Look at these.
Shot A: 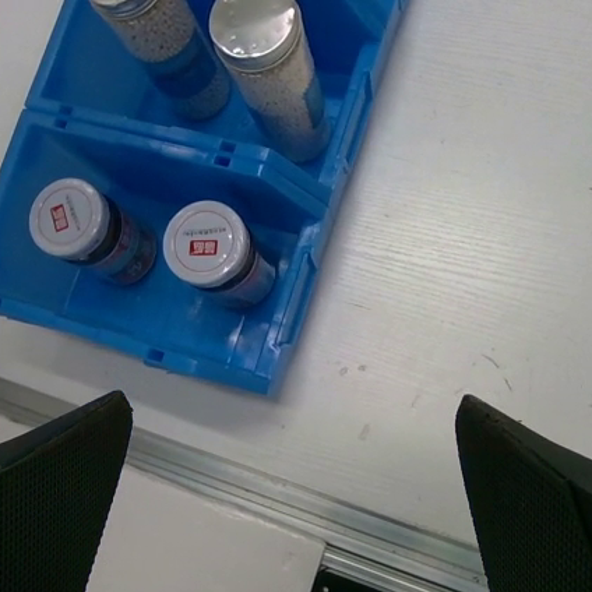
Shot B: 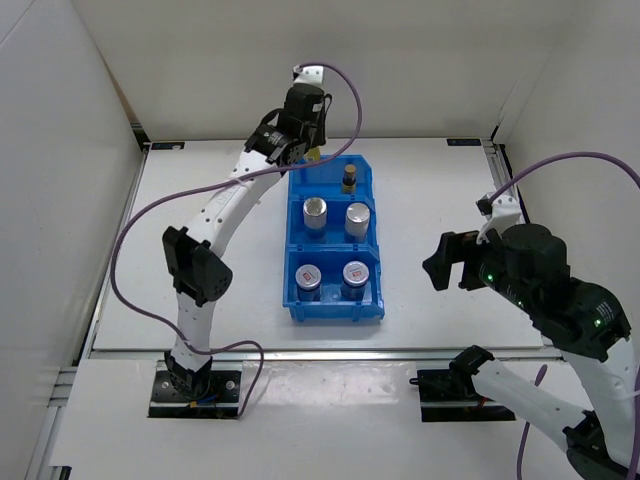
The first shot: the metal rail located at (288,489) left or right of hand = left
